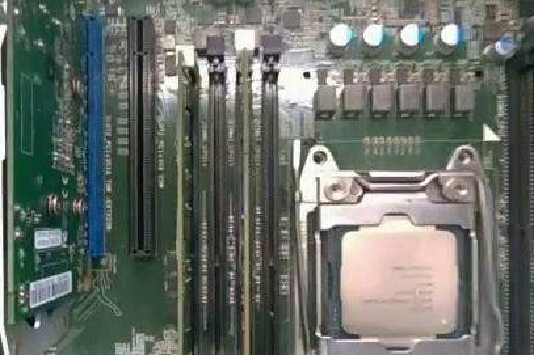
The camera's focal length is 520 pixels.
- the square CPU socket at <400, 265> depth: 19.3 centimeters
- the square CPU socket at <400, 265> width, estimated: 4.5 centimeters
